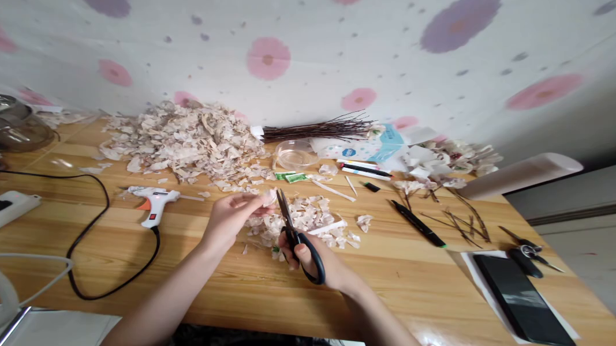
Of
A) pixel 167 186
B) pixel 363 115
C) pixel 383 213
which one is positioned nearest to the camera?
pixel 167 186

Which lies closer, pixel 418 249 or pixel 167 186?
pixel 167 186

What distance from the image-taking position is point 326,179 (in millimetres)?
500

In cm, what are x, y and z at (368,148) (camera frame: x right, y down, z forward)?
(14.5, -8.1, 52.6)

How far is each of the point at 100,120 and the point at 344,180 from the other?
761 millimetres

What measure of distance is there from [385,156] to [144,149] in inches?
24.84

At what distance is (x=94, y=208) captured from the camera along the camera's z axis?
0.887ft

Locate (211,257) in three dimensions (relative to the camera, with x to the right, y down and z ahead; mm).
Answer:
(-118, 141, 198)

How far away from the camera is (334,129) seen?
52.1cm

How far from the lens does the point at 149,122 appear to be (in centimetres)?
36.9

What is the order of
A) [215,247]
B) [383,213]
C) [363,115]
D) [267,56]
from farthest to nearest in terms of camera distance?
[363,115] > [383,213] > [267,56] > [215,247]

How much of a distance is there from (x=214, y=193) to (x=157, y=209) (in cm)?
11.9

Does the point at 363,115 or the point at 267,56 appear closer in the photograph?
the point at 267,56

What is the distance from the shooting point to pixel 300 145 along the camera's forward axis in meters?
0.550

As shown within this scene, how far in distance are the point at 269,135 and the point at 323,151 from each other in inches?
6.86

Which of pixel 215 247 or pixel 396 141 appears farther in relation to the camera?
pixel 396 141

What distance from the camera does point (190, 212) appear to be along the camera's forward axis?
32.7cm

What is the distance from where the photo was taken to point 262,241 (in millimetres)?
329

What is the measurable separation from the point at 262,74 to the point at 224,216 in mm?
428

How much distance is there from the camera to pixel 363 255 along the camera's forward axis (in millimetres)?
380

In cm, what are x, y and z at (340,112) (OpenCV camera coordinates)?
(7.9, -21.4, 54.0)

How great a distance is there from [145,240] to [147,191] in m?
0.131

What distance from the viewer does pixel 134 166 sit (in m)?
0.352
